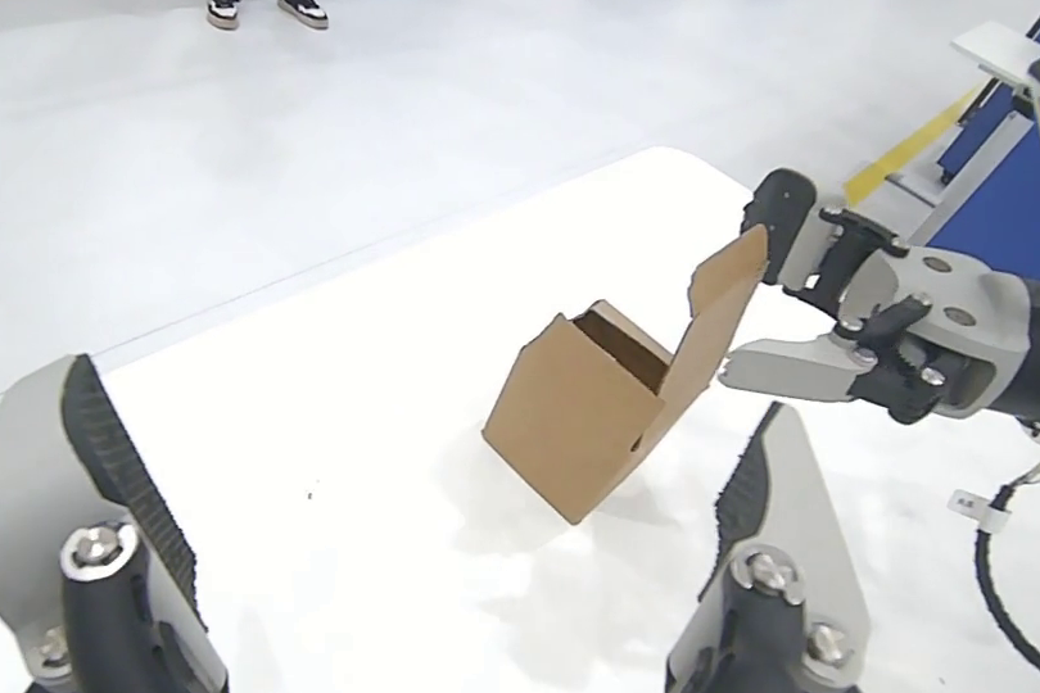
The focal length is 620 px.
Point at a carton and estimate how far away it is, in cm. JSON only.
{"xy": [587, 401], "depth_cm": 31.3}
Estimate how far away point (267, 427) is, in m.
0.362
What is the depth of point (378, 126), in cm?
194.6
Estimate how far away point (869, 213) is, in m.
2.352
